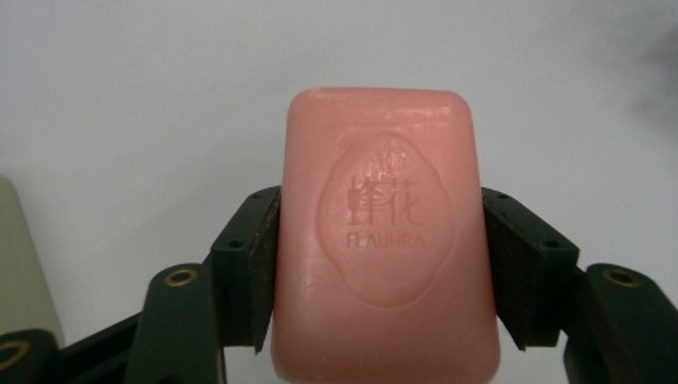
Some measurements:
Question: For the green dish at x=21, y=264 and the point at x=269, y=93, which is farther from the camera?
Answer: point at x=269, y=93

Question: Measure how far the point at x=245, y=84 and the green dish at x=21, y=264 are from each other. Answer in cm. No need to be exact. Just the number.
Answer: 14

Question: The point at x=245, y=84 further away than the point at x=416, y=106?
Answer: yes

Question: Quick one: depth of the point at x=621, y=48 (cm)? No need to be exact. Just the number.
Answer: 25

Question: How far do you reckon the point at x=306, y=151 is from the point at x=269, y=93 (cm)? No need to be exact. Just the number.
Answer: 14

Question: Which of these is closer to the viewer: the point at x=306, y=151 or the point at x=645, y=77?
Answer: point at x=306, y=151

Question: Distance, the point at x=205, y=248 to the point at x=621, y=48 (cm)? No need to be exact. Just the number.
Answer: 31

